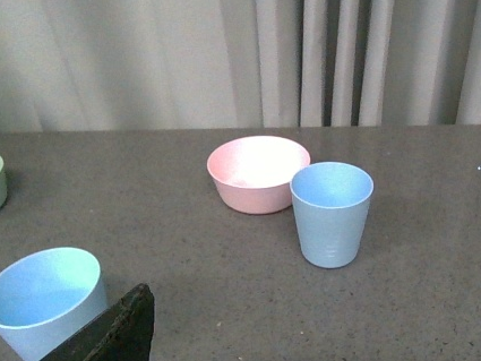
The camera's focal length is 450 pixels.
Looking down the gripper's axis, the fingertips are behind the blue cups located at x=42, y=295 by 18.8 centimeters.
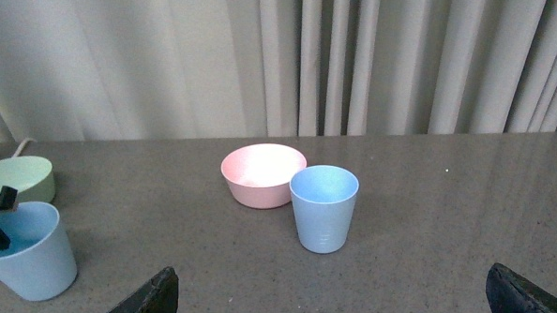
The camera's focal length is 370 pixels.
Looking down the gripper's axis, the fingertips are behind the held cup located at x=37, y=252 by 20.9 centimeters.
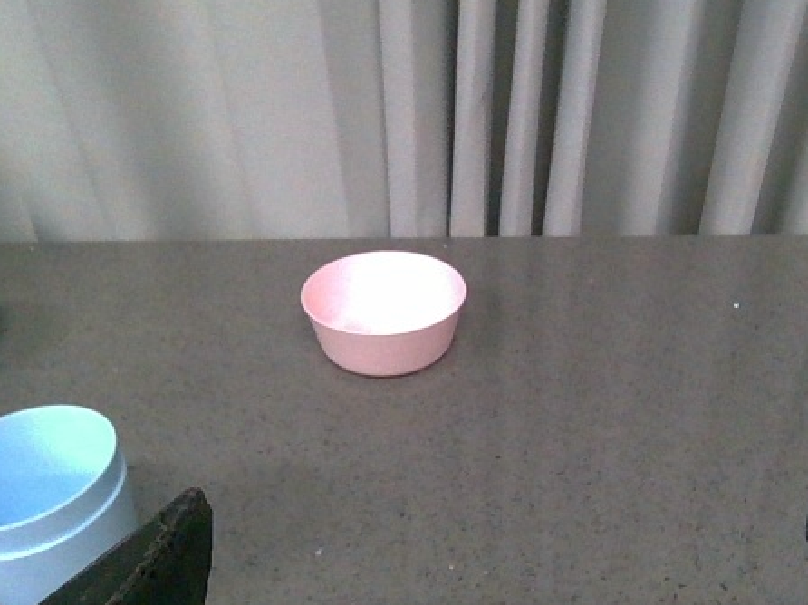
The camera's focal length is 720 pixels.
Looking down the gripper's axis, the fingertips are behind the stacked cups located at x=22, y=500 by 18.3 centimeters.
